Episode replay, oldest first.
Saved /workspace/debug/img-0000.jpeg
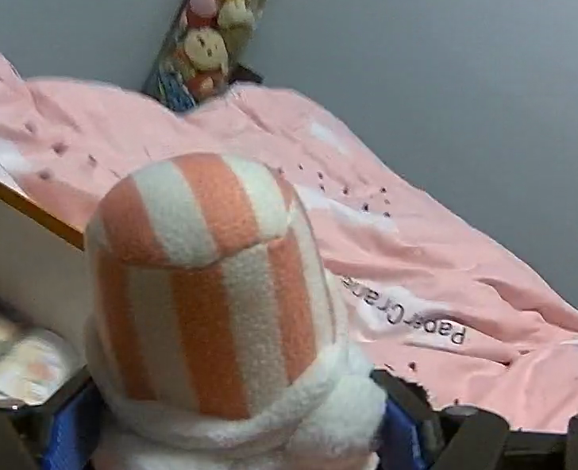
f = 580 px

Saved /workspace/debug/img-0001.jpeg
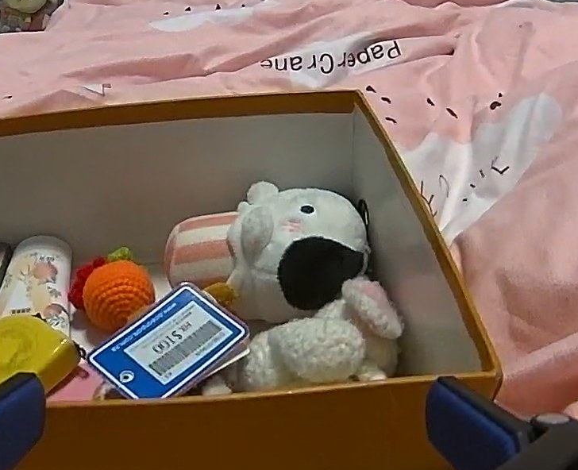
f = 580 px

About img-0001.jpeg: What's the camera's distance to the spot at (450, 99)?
about 56.8 centimeters
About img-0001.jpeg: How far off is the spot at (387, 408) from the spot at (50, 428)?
about 9.8 centimeters
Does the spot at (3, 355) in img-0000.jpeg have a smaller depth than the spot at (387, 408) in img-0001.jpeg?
nope
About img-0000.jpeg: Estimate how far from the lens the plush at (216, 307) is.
about 9.7 centimeters
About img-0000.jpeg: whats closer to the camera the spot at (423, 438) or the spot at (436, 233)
the spot at (423, 438)
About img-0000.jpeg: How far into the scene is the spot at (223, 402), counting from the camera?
about 10.4 centimeters
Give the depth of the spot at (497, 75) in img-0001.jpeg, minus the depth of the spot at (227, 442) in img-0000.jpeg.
48.9 centimeters
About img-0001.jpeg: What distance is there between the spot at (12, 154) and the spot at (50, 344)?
about 12.6 centimeters
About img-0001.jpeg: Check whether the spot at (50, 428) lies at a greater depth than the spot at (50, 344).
nope
